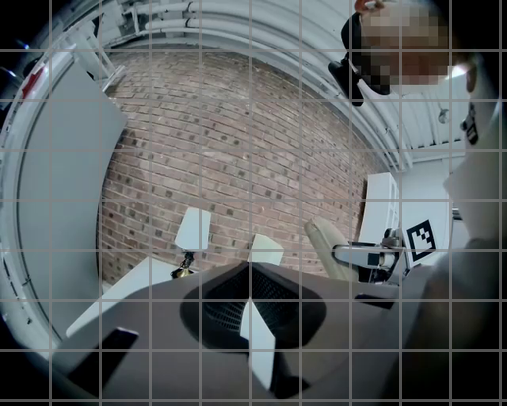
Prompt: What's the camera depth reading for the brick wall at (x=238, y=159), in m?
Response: Maybe 0.709 meters.

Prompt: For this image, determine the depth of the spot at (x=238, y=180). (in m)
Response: 0.712 meters or so.

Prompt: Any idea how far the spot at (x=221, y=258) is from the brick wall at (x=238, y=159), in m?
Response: 0.627 meters or so.

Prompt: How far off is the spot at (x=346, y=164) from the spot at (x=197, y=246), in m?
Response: Roughly 1.441 meters in a straight line.

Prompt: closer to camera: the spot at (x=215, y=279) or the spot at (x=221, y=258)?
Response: The spot at (x=215, y=279) is closer.

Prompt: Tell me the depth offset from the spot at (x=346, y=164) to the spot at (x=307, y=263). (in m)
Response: About -0.138 meters.

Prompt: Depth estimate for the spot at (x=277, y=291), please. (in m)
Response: Approximately 0.068 meters.

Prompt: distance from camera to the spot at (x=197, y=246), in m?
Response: Depth: 0.493 meters.

